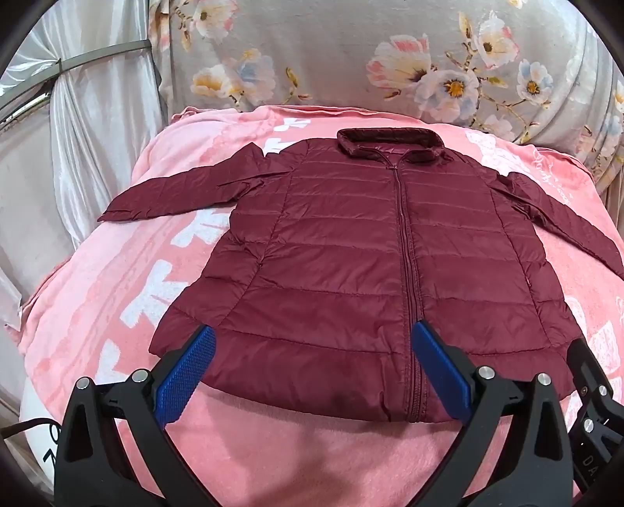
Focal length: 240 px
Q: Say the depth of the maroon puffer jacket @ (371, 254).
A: The camera is 10.4 inches from the maroon puffer jacket @ (371, 254).
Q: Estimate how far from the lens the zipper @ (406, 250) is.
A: Maybe 10.5 inches.
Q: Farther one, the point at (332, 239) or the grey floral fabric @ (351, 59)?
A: It would be the grey floral fabric @ (351, 59).
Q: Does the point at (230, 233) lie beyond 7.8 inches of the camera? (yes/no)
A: Yes
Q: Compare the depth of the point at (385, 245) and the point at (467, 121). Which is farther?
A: It's the point at (467, 121).
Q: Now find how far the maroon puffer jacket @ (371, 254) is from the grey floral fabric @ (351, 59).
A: About 21.5 inches.
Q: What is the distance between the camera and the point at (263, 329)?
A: I'd say 8.0 inches.
